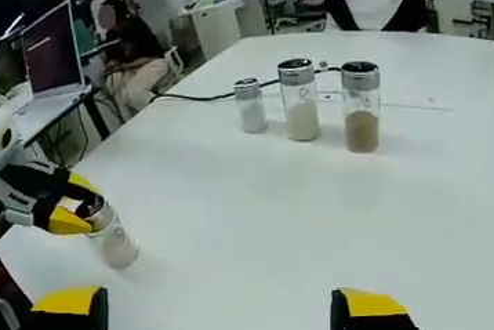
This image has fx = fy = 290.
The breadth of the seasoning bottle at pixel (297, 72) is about 2.0 inches.
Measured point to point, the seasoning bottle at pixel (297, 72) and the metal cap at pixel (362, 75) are 3.8 inches apart.
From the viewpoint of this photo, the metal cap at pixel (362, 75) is 13.0 inches away.
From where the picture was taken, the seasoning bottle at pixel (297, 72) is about 15.4 inches away.
